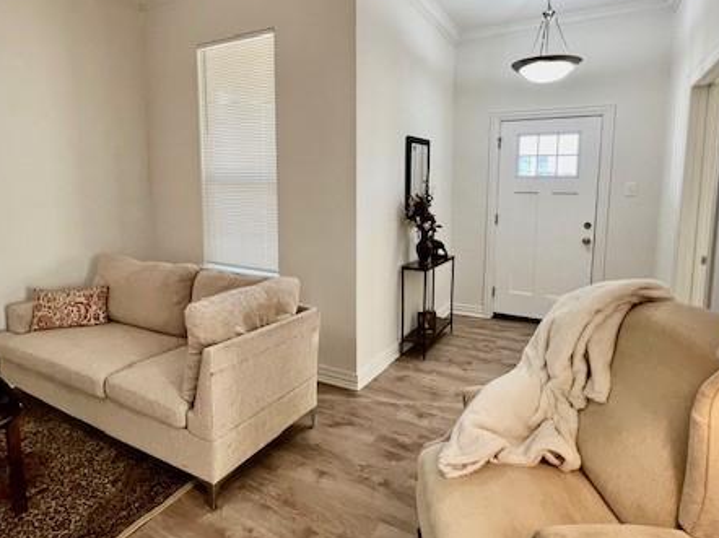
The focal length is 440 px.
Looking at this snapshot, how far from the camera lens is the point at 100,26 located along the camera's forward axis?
324 centimetres

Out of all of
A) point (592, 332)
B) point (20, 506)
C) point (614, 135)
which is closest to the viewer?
point (592, 332)

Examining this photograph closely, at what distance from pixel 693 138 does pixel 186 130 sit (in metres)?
3.65

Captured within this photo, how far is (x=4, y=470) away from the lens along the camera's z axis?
2.22 meters

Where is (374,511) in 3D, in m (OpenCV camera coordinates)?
(0.07, 1.02, 1.96)

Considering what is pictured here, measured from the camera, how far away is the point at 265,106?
10.2ft

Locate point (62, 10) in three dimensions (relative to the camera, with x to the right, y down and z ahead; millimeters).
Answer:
(-2098, -1839, 3009)

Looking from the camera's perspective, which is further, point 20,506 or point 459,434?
point 20,506

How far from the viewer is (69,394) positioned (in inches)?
95.6

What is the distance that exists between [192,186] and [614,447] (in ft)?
10.9

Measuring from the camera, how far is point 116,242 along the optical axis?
356cm

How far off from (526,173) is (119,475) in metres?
3.83

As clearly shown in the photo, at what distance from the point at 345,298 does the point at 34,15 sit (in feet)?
9.28

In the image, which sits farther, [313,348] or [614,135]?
[614,135]

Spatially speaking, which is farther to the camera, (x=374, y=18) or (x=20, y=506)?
(x=374, y=18)

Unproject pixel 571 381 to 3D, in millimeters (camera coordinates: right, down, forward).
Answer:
(738, 382, 1532)

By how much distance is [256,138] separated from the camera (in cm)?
319

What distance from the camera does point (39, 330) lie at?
2811mm

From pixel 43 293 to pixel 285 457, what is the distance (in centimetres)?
193

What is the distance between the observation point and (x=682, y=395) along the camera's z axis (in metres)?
1.20

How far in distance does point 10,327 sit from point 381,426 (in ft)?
7.87

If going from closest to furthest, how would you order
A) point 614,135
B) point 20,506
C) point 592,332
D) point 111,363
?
point 592,332 < point 20,506 < point 111,363 < point 614,135

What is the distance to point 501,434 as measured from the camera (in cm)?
153
